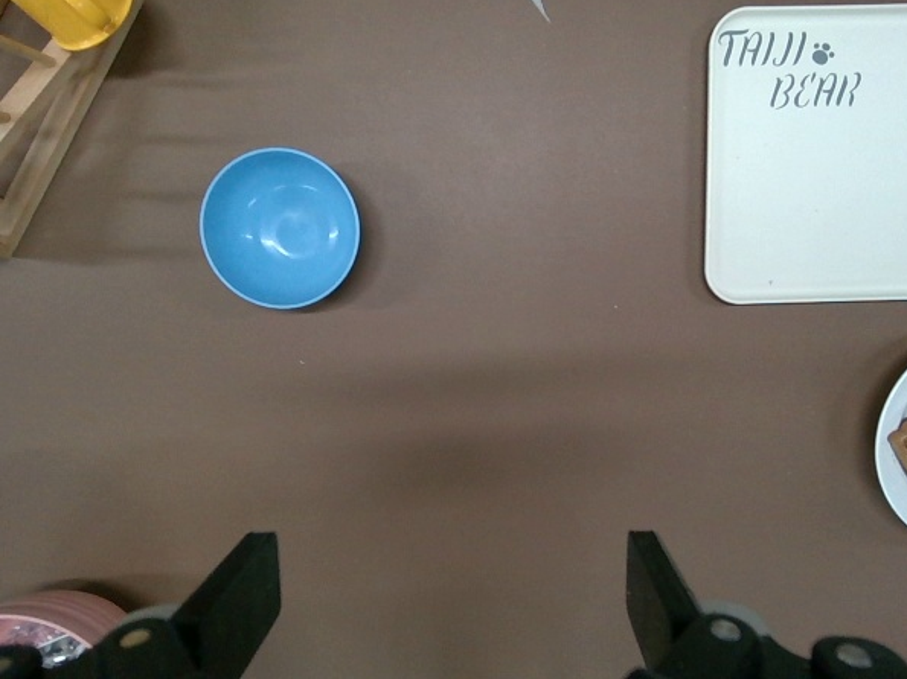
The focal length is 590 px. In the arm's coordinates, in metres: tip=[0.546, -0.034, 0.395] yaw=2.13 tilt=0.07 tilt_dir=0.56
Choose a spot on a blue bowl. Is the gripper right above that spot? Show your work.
Blue bowl: pixel (279, 218)
Spot straight below the gripper: (481, 318)
Gap right in the image: about -0.180 m
Gap up in the image: about 0.096 m
Image right, in the arm's axes = (cos(yaw), sin(yaw)) = (cos(2.13), sin(2.13)) = (-0.531, 0.848)
Image up, in the arm's axes = (-sin(yaw), cos(yaw)) = (-0.848, -0.531)
Move = gap right * image right + gap up * image up = -0.180 * (-0.531, 0.848) + 0.096 * (-0.848, -0.531) = (0.014, -0.204) m
Target = tip + move = (0.546, -0.034) + (0.014, -0.204) = (0.560, -0.238) m
Length of the move = sqrt(0.014^2 + (-0.204)^2) = 0.204 m
Lined up (within 0.02 m)? 0.204 >= 0.02, so no
